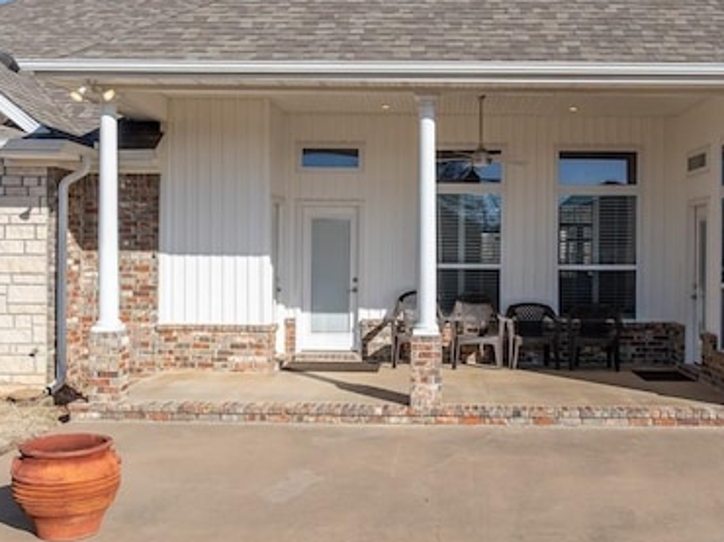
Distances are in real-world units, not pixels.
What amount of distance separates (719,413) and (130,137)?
7853 millimetres

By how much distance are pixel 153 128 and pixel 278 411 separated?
453cm

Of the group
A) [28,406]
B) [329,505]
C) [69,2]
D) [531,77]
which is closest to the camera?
[329,505]

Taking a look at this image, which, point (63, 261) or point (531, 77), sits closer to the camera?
point (531, 77)

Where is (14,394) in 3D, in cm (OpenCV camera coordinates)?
(-411, 147, 976)

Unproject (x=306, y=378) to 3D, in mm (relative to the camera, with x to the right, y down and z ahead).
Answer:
(-678, 1339, 9886)

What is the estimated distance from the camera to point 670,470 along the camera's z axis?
20.7 feet

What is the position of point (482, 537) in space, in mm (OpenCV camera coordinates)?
(777, 1707, 5010)

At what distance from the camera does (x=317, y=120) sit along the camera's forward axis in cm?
1131

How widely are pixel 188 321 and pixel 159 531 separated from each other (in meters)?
5.41

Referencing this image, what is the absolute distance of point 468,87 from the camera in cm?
795

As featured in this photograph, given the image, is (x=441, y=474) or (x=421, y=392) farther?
(x=421, y=392)

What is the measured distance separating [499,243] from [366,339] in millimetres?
2369

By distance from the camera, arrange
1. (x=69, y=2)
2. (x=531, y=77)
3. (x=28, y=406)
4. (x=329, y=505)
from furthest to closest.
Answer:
1. (x=69, y=2)
2. (x=28, y=406)
3. (x=531, y=77)
4. (x=329, y=505)

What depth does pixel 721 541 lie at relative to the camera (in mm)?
4841

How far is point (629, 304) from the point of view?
36.3 ft

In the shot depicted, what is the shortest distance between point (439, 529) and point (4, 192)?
7174 millimetres

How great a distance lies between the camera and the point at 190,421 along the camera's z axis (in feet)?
26.9

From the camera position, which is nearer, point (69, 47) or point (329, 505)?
point (329, 505)

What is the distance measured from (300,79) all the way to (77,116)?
4590mm

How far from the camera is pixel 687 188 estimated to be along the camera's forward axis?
1039cm

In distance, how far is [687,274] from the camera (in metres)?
10.6

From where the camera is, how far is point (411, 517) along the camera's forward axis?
212 inches
